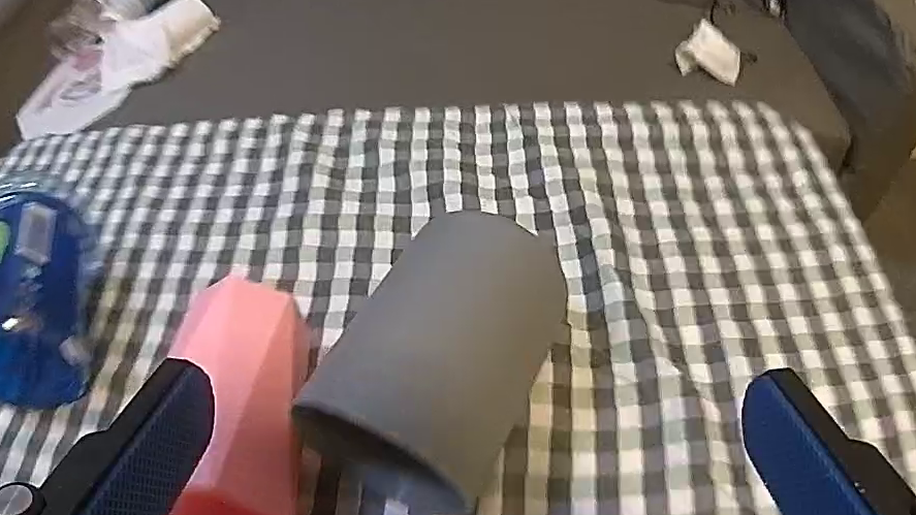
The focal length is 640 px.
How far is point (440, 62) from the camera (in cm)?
81.8
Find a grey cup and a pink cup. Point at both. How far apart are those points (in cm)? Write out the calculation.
Grey cup: at (446, 353), depth ≈ 19.9 cm
Pink cup: at (240, 410), depth ≈ 19.8 cm
Offset in the image plane ≈ 7.6 cm
Depth offset = 19.9 − 19.8 = 0.1 cm
Distance = √(offset in the image plane² + depth offset²) = √(7.6² + 0.1²) = 7.6 cm
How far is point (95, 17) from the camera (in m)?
0.91
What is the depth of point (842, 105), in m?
0.75
